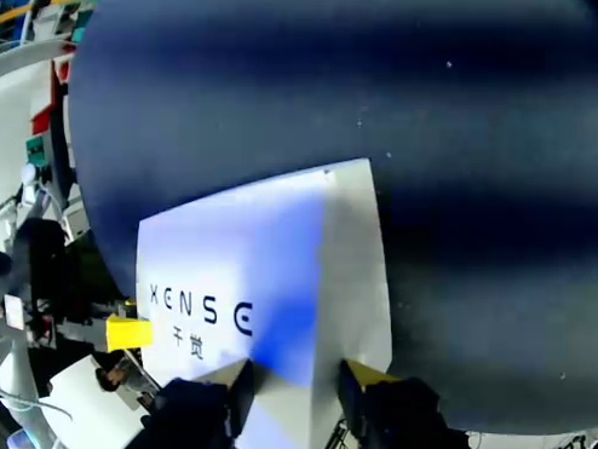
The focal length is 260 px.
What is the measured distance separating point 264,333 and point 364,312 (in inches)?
1.87

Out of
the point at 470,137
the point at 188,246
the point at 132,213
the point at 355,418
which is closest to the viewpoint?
the point at 355,418

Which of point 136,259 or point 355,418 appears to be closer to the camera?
point 355,418

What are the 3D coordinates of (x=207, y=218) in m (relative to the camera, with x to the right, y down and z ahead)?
(-0.048, -0.004, 0.127)

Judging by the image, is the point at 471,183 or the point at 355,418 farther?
the point at 471,183

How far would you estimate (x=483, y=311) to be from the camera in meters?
0.12

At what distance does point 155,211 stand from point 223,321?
218mm

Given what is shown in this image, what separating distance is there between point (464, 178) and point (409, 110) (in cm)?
4.3

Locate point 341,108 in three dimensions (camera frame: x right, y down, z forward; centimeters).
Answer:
(2.4, -6.5, 12.9)

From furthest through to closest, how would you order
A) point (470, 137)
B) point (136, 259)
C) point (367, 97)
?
point (136, 259) > point (367, 97) > point (470, 137)

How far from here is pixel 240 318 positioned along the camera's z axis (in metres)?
0.10

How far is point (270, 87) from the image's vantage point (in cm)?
14.5

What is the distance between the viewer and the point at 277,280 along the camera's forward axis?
0.311 feet

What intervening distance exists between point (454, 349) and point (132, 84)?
0.41m

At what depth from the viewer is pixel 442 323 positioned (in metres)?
0.14

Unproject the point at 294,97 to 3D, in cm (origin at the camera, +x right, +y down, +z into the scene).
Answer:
(-0.2, -7.7, 14.0)

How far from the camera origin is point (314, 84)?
0.13m

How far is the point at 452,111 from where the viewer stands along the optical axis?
3.91 inches

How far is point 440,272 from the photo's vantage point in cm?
12.8

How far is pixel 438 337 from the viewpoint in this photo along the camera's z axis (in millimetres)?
139

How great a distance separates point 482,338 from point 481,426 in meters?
0.12

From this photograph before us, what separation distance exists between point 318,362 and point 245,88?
167 mm

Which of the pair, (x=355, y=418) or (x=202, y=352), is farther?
(x=202, y=352)
